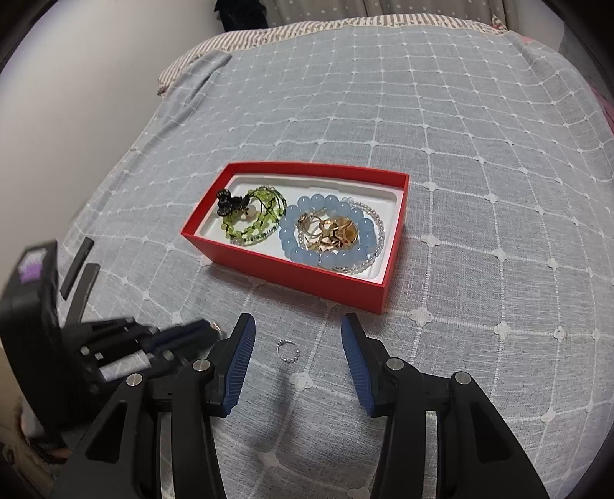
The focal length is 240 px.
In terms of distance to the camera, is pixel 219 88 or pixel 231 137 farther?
pixel 219 88

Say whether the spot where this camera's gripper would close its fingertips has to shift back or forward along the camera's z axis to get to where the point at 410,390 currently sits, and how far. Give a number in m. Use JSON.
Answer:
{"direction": "back", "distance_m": 0.067}

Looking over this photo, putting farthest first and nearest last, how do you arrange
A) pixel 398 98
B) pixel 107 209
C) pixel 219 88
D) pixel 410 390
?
pixel 219 88, pixel 107 209, pixel 398 98, pixel 410 390

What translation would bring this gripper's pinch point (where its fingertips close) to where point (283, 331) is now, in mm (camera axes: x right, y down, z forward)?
(-14, 21, 51)

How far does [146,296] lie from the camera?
242 mm

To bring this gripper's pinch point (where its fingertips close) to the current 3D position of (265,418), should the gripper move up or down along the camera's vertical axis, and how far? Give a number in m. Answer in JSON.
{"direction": "down", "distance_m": 0.083}

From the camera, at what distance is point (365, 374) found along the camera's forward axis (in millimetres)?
79

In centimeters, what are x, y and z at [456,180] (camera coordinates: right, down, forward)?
(17.3, -8.6, 20.8)

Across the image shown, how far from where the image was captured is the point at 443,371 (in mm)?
126

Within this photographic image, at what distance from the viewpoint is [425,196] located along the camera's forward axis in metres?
0.21

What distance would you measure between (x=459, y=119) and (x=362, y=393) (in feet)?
1.36

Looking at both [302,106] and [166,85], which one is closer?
[302,106]

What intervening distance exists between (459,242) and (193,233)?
0.24 metres

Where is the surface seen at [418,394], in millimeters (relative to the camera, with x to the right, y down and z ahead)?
(38, 44, 60)

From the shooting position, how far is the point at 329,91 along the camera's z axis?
408 millimetres

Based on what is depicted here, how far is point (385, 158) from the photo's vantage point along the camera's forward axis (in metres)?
0.25

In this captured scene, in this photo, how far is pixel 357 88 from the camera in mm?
392

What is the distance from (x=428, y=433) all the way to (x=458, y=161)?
28.0cm

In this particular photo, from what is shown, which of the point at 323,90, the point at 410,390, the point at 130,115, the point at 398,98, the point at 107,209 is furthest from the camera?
the point at 130,115

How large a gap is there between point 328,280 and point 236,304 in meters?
0.10

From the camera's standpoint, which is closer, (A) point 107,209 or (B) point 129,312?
(B) point 129,312

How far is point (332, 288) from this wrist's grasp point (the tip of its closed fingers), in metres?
0.04

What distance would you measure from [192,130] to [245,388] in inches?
24.29

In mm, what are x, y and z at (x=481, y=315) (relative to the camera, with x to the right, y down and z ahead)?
(138, 43, 135)

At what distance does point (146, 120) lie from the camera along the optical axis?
1237mm

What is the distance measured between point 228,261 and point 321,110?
32.0 cm

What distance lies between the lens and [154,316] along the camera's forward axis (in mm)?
223
